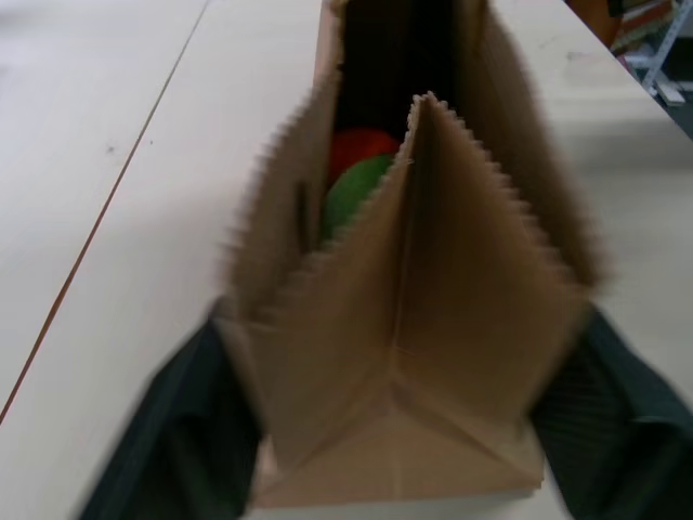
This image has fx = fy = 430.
**Question:** Depth to the spot at (13, 353), please. Use centimeters. Roughly is fine. Use a full sentence.
**Answer:** The camera's distance to the spot at (13, 353) comes out to 18cm.

**Question:** Give me the depth of the spot at (75, 232). Use centimeters. Roughly is fine. Use a full sentence.
**Answer:** The spot at (75, 232) has a depth from the camera of 23cm.

**Question:** How much is the distance from the spot at (181, 111) to the spot at (74, 239)? Use centimeters. Roughly is fine. Use a full sentence.
**Answer:** A straight line from the spot at (181, 111) to the spot at (74, 239) would be 13cm long.

**Question:** Distance between the spot at (75, 232) and the spot at (11, 339) please
Use centimeters. Roughly is fine. Tell me briefly.
**Answer:** Straight-line distance, the spot at (75, 232) to the spot at (11, 339): 6cm.

**Question:** depth from camera for the spot at (68, 235)
Use centimeters. Roughly is fine. Use a full sentence.
**Answer:** The distance between the lens and the spot at (68, 235) is 23cm.

**Question:** Can you tell if the spot at (74, 239) is more than 10cm away from the camera?
**Answer:** yes

**Question:** So is the spot at (181, 111) further from the camera than 14cm, would you say?
**Answer:** yes

**Question:** Could you work out the distance between the spot at (154, 131) and the spot at (13, 353)? Use centimeters. Roughly is fine. Use a full sentence.
**Answer:** Going straight from the spot at (154, 131) to the spot at (13, 353) covers 16cm.

